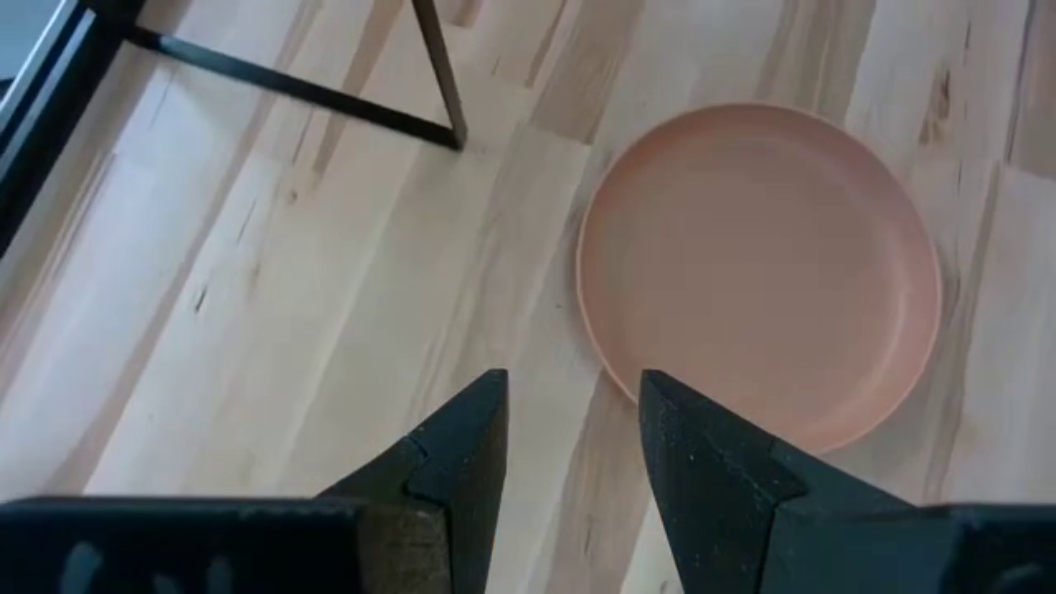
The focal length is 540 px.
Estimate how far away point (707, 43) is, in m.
0.316
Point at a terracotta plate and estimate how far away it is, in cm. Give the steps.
Location: (759, 271)
Endpoints: (585, 219), (939, 320)
Size in pixels = √((939 − 585)² + (320 − 219)²) = 368 px
Physical size ≈ 19.2 cm
Distance from the camera = focal length × physical size / size in pixels = 540 × 19.2 / 368 = 28.2 cm
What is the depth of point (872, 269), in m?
0.294
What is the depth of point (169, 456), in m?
0.266
